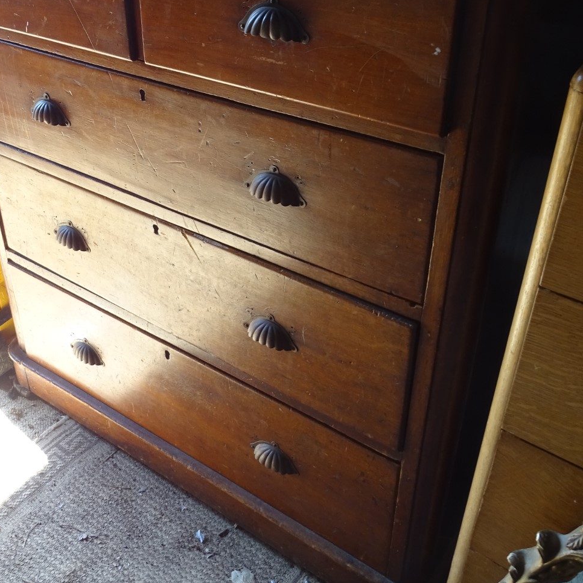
Input: Estimate depth: the drawer front at (220,163). [m]
Output: 1.74
Input: Estimate depth: the shell-shaped drawer handle at (273,22). [m]
Output: 1.53
Input: Estimate depth: the spot at pixel (379,78). [m]
Output: 1.51
Input: Estimate depth: the spot at pixel (512,99). [m]
Output: 1.47
